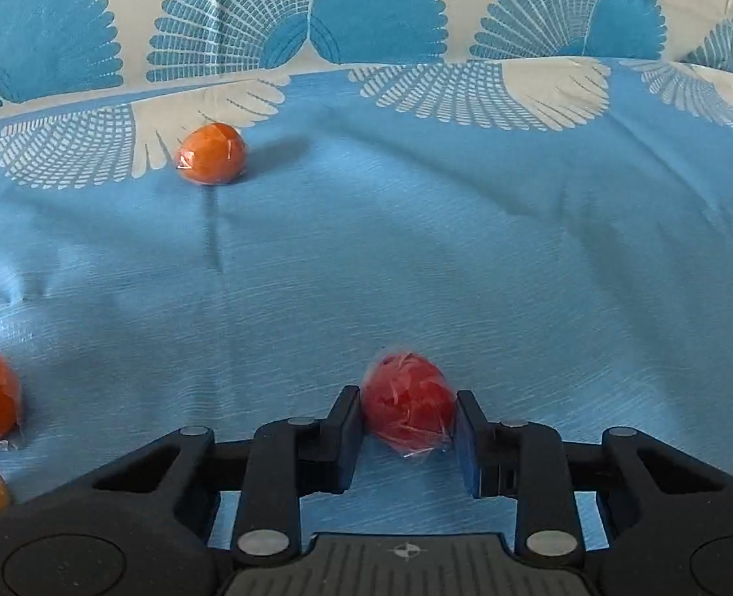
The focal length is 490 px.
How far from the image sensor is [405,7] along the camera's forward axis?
1.279ft

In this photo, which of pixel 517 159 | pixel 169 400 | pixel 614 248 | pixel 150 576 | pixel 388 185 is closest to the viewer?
pixel 150 576

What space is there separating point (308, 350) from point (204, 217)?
4.18 inches

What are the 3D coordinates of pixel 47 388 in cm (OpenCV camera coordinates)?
(-13.2, 3.7, 16.8)

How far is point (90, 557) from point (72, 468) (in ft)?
0.400

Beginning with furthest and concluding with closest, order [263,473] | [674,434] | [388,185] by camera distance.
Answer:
1. [388,185]
2. [674,434]
3. [263,473]

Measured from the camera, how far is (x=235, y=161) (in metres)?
0.264

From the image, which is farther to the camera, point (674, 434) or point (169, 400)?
point (169, 400)

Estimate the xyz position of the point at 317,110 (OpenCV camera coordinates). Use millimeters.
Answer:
(-37, -135, 335)

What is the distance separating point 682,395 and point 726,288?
10.1cm

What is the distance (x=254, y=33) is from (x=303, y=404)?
0.341m

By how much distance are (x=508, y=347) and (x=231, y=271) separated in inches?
4.95

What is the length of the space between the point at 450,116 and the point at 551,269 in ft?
0.567

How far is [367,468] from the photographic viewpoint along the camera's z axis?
0.147 m

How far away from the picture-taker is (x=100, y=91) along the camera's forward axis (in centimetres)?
35.7

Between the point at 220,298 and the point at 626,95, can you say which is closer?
the point at 220,298

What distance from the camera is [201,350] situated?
187 millimetres

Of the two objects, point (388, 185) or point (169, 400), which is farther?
point (388, 185)

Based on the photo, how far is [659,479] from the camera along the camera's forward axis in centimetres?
7.3

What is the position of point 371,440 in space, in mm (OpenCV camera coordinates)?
(1, 45, 151)

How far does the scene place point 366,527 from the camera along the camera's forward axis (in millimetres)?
138

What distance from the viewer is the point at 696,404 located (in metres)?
0.158

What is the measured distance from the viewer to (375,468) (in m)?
0.147
